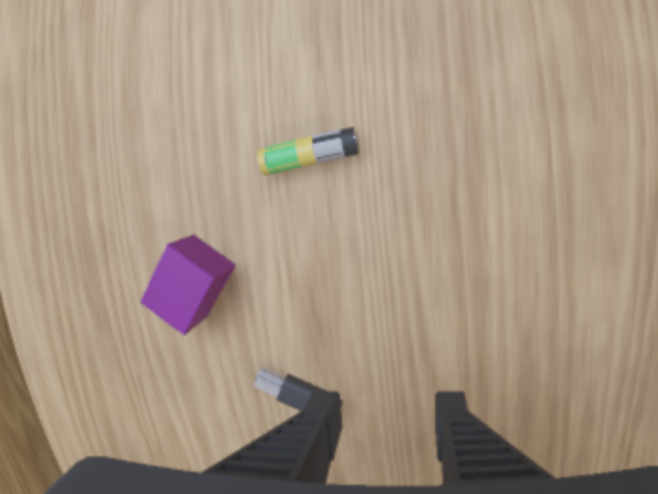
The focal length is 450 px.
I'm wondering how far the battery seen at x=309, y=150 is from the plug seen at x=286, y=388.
~5.1 inches
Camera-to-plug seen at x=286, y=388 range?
~9.7 inches
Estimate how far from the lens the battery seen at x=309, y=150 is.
~8.6 inches
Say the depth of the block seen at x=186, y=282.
~8.7 inches
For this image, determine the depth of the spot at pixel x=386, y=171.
~9.0 inches
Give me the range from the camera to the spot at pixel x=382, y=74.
~8.7 inches
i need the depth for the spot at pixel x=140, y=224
~10.1 inches
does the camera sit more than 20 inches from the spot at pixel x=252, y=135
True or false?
false
